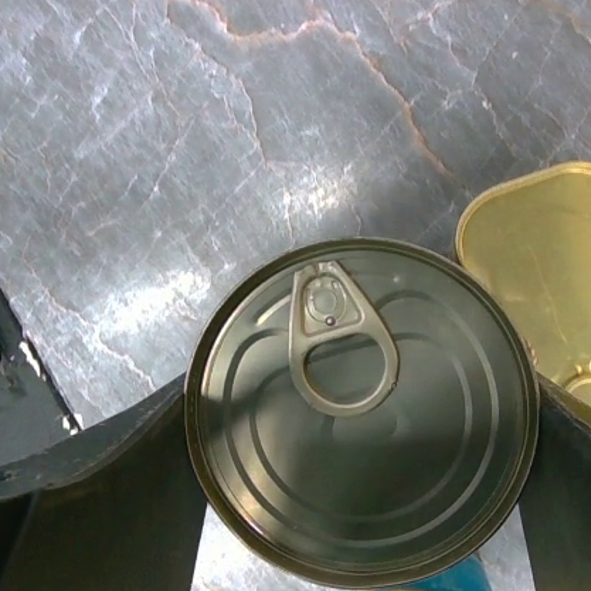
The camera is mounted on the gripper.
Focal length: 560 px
Input: 4 inches wide hole, the dark round can at (x=363, y=390) pass or not
Output: Yep
Input: How far is the dark round can at (x=363, y=390) from where the picture was taken (inches)? Use a full sentence.
Output: The distance from the camera to the dark round can at (x=363, y=390) is 4.5 inches.
